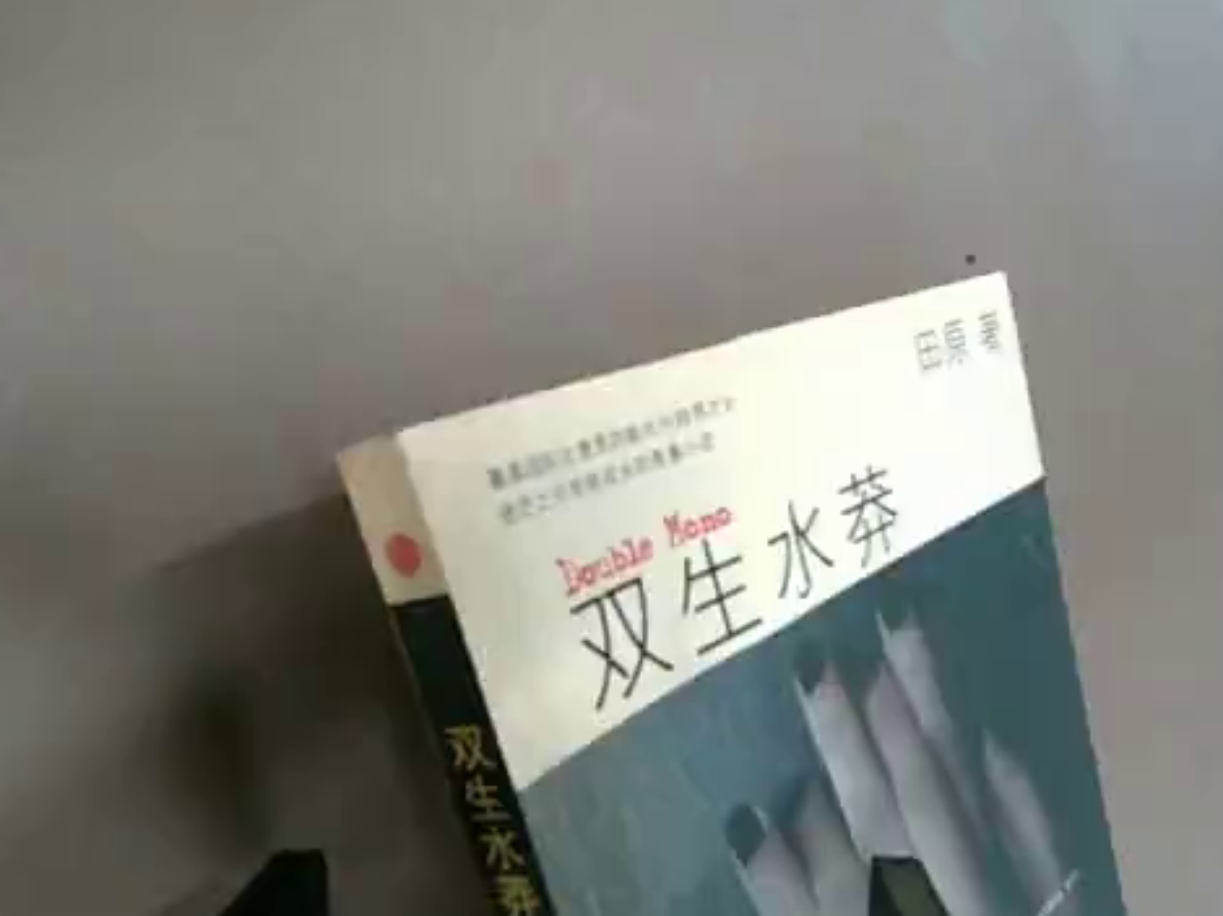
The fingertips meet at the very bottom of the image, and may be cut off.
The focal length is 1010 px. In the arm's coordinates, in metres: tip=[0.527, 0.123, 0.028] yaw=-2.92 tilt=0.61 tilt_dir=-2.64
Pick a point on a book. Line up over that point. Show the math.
Book: at (724, 599)
Where the gripper would land: (604, 878)
Error right in the picture ≈ 0.022 m
Error up in the picture ≈ 0.043 m
Picture right, in the arm's axes = (cos(yaw), sin(yaw)) = (cos(-2.92), sin(-2.92)) = (-0.976, -0.220)
Picture up, in the arm's axes = (-sin(yaw), cos(yaw)) = (0.220, -0.976)
Move = error right * picture right + error up * picture up = 0.022 * (-0.976, -0.220) + 0.043 * (0.220, -0.976) = (-0.012, -0.047) m
Target = tip + move = (0.527, 0.123) + (-0.012, -0.047) = (0.515, 0.076) m
Distance to move = sqrt((-0.012)^2 + (-0.047)^2) = 0.049 m
Lined up already (within 0.02 m)? 0.049 >= 0.02, so no
